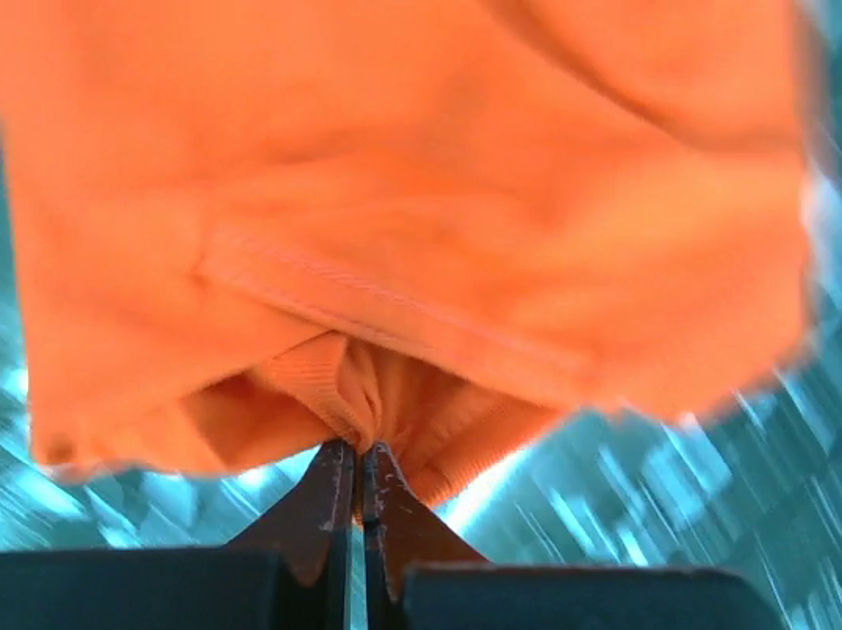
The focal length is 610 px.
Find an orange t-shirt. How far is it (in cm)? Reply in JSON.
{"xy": [382, 233], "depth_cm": 14.7}
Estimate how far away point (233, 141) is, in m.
0.146
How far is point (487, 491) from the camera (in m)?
0.208
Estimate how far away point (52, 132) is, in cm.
14.2
